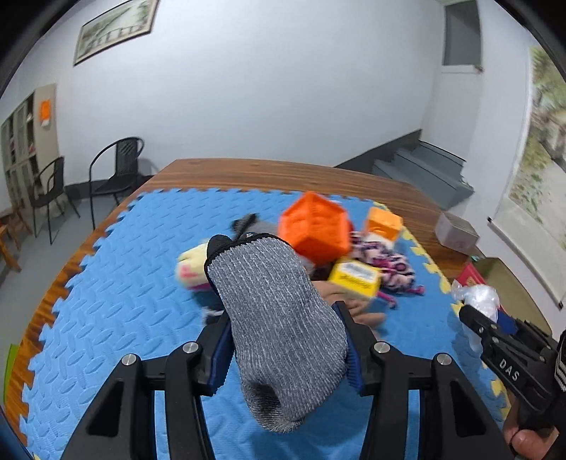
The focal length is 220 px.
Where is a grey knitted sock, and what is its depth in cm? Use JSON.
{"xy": [279, 318], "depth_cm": 8.4}
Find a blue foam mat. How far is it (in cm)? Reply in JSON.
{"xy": [123, 283], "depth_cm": 21.4}
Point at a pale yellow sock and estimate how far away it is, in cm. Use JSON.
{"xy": [191, 268], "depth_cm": 18.4}
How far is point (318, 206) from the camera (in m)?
0.210
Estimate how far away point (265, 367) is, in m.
0.076
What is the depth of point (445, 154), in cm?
140.3
